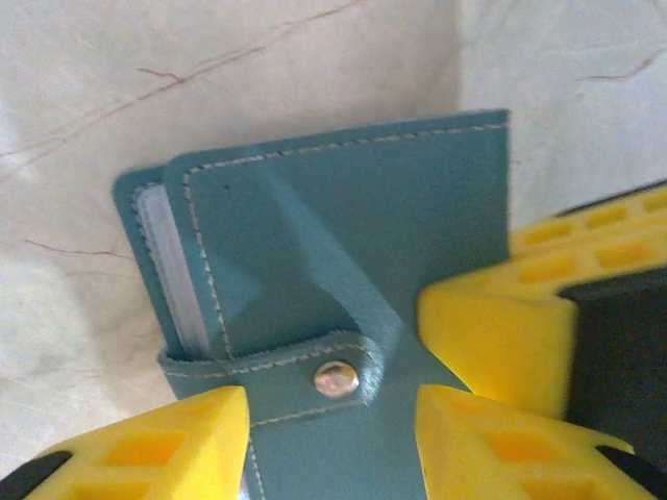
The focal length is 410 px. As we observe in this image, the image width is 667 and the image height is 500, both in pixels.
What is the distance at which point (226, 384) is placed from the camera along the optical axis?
8.9 cm

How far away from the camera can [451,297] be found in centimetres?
8.5

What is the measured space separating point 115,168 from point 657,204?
0.369 ft

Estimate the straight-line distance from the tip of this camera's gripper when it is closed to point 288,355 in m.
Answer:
0.016

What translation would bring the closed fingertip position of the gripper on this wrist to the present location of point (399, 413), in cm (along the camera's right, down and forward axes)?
(1.8, 0.6, 1.1)

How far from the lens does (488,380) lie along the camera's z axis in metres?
0.082

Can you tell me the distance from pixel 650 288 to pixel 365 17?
74mm

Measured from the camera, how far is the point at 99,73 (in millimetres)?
76

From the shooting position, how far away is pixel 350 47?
89mm

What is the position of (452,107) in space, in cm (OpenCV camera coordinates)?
(3.1, -3.6, 10.2)

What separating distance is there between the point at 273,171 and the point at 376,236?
0.083 feet

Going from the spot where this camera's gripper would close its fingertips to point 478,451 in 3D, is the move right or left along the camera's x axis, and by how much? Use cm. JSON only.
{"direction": "right", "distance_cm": 2.2}

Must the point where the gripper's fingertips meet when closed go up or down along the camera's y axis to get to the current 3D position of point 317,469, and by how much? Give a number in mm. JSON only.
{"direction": "down", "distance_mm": 21}

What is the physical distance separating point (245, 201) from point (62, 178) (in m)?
0.038

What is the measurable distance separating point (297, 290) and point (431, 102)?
0.056 m

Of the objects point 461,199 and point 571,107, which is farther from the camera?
point 571,107

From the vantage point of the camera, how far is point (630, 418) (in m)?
0.065

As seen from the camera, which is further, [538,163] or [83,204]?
[538,163]

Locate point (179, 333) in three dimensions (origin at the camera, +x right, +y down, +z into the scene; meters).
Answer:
(-0.034, 0.019, 0.093)

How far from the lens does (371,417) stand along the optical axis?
4.04 inches

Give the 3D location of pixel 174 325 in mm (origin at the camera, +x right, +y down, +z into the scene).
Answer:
(-35, 17, 93)

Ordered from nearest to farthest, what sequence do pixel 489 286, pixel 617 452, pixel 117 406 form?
pixel 617 452
pixel 489 286
pixel 117 406

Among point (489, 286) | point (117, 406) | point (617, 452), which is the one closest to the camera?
point (617, 452)

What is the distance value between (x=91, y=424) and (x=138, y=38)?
0.301 feet

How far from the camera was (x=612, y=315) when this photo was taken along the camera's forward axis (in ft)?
0.201

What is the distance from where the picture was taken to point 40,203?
81 mm
